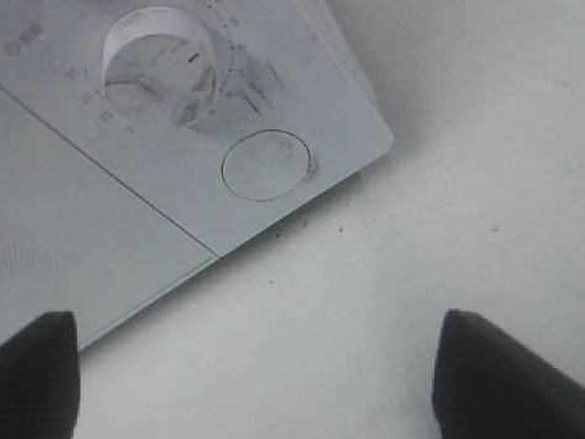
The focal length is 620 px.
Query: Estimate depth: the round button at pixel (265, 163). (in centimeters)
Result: 24.6cm
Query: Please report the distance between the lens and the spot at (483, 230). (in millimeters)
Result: 233mm
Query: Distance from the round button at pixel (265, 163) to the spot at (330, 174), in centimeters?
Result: 2.9cm
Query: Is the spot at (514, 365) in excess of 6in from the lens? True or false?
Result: false
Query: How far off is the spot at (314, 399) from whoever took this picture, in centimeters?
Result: 23.5cm
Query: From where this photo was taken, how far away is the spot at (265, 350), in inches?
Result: 10.3in
